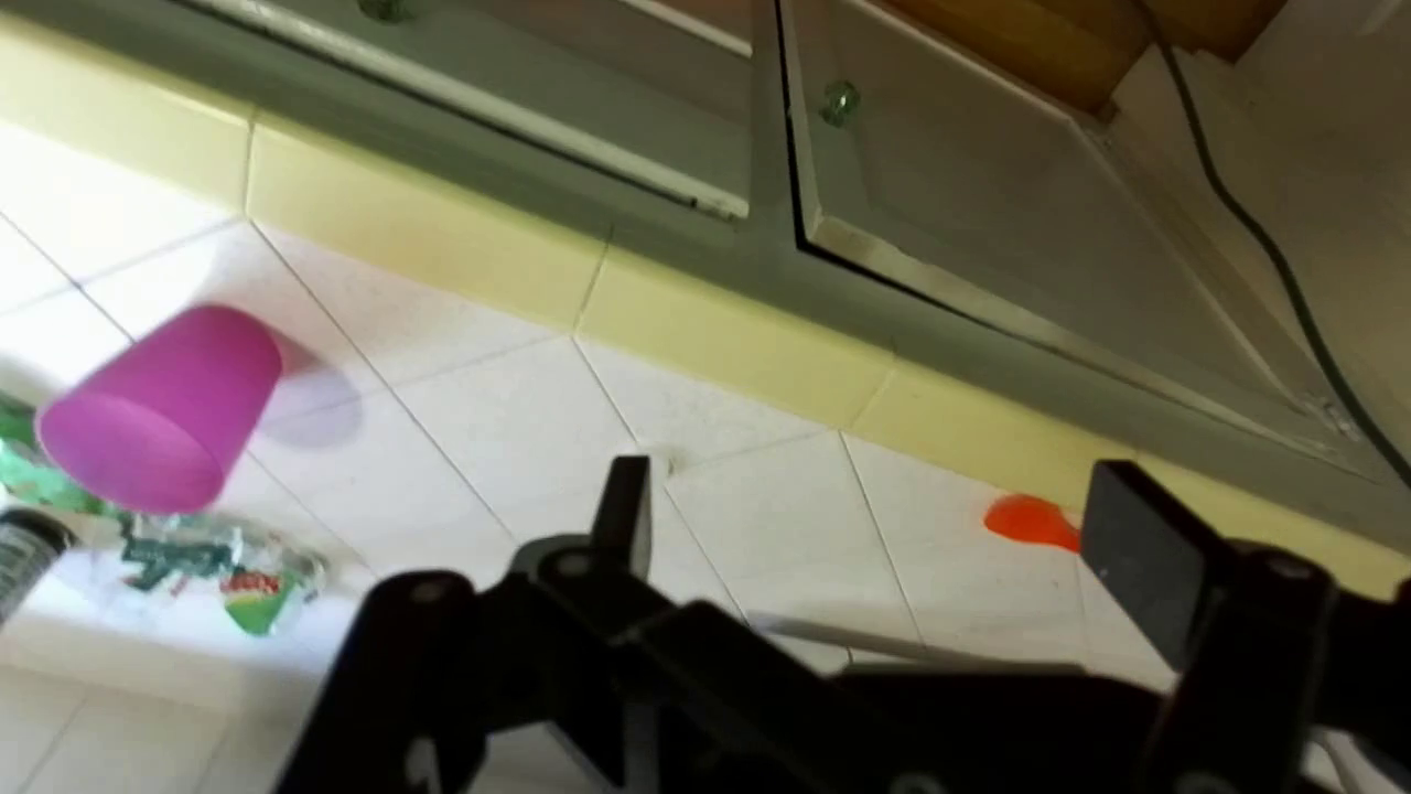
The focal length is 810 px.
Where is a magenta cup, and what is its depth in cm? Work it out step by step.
Location: (144, 433)
Edge pixels: (127, 350), (224, 482)
Apparent size = √((224 - 127)² + (482 - 350)²) = 164 px
Real size ≈ 7.0 cm
Depth = focal length · real size / apparent size = 810 · 7.0 / 164 = 34.6 cm
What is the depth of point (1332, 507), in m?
0.50
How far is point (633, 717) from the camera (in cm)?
9.7
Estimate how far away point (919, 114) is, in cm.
76.9
